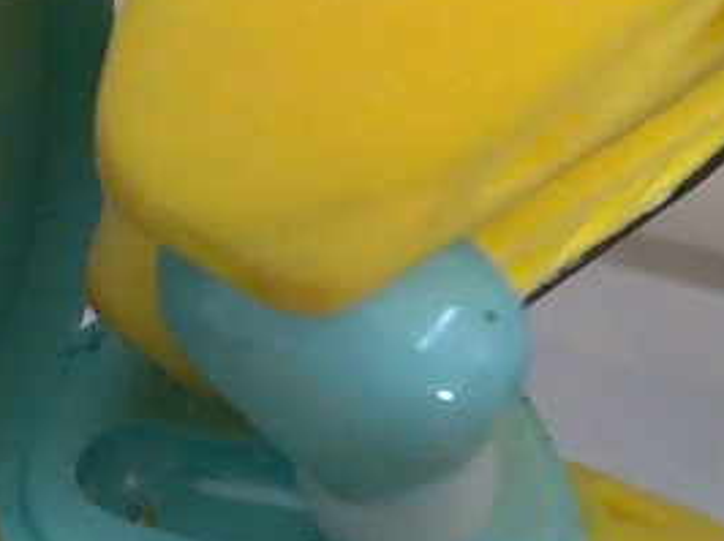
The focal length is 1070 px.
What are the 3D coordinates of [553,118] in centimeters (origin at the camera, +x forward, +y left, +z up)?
(4.7, -0.8, 0.7)

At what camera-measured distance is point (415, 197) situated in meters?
0.05

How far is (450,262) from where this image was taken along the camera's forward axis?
0.05 m

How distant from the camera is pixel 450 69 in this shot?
46mm

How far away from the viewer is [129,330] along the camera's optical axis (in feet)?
0.21

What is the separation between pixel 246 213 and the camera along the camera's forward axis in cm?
4.9

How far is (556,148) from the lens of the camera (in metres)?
0.05

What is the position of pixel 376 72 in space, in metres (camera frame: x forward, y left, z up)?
(0.046, -0.001, 0.009)

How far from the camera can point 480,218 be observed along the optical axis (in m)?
0.05

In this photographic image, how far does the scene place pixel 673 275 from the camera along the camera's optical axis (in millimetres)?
729

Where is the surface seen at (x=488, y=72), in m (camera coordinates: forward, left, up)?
(0.046, -0.005, 0.009)

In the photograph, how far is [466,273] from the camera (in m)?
0.05
